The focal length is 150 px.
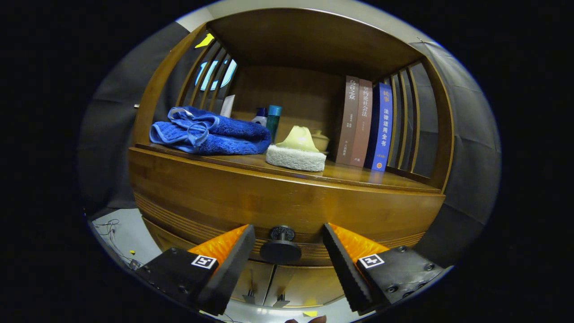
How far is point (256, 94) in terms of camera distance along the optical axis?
17.41 inches

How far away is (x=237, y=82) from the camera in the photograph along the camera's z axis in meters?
0.428

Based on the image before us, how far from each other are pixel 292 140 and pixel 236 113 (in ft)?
1.275

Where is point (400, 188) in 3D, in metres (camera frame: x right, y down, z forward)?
(0.137, 0.030, 0.144)

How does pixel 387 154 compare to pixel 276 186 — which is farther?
pixel 387 154

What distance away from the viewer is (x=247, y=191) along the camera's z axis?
12.7 centimetres

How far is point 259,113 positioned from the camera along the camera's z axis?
1.362ft

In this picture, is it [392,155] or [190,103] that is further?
[392,155]

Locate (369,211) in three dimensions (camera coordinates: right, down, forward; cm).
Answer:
(8.4, 5.4, 13.4)

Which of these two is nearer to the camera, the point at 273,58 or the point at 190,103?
the point at 190,103

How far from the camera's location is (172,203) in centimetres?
12.7

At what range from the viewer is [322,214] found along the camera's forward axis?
5.23 inches

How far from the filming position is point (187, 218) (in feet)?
0.427

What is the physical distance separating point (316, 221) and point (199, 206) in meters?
0.122

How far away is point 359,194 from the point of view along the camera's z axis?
13.0 cm

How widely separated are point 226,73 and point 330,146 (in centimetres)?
45.6

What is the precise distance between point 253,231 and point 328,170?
12.6 cm
